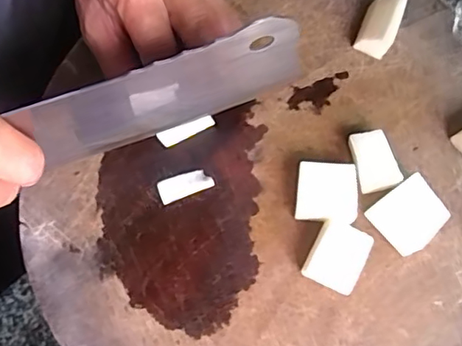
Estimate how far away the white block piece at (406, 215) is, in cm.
30.4
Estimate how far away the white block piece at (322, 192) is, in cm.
30.3
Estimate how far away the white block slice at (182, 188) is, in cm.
31.3
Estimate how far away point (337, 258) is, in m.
0.284
